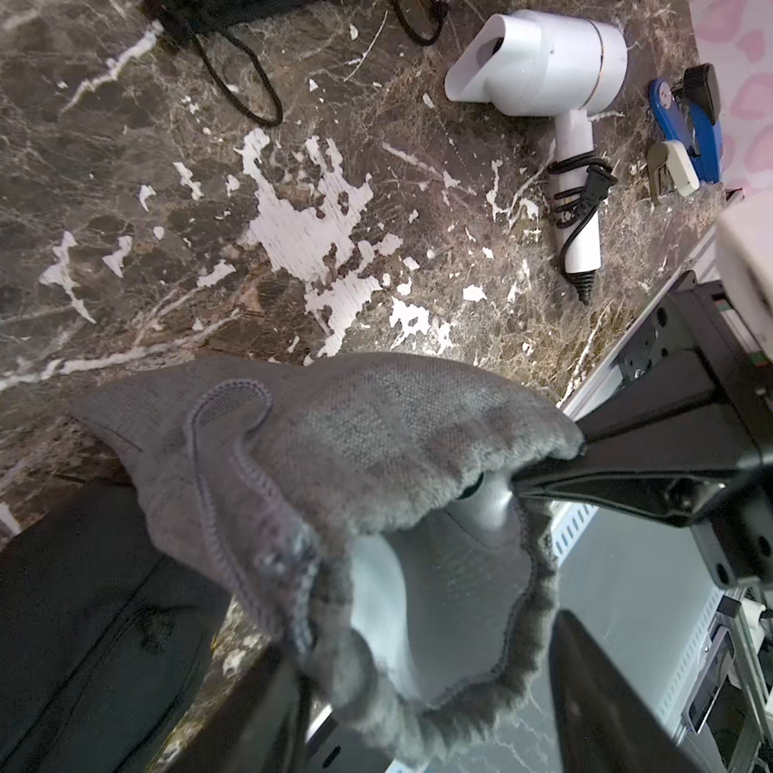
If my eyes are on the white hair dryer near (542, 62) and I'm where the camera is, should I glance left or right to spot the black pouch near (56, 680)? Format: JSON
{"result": "left"}
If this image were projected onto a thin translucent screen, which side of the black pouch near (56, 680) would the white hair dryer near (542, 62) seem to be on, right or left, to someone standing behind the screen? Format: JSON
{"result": "left"}
